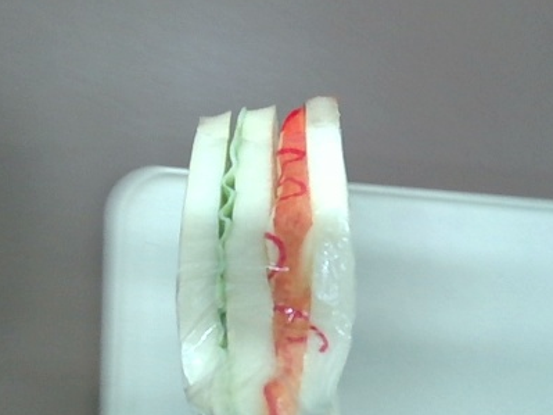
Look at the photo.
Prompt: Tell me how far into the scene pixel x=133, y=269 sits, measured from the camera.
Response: 35.7 centimeters

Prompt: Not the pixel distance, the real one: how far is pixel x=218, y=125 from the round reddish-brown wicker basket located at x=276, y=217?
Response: I can't tell, because I don't see any round reddish-brown wicker basket.

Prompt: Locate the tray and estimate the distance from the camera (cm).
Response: x=496, y=342, 36.9 centimeters

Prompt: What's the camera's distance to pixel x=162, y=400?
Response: 36.7 centimeters

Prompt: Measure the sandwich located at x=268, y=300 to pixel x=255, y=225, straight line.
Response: 2.3 centimeters

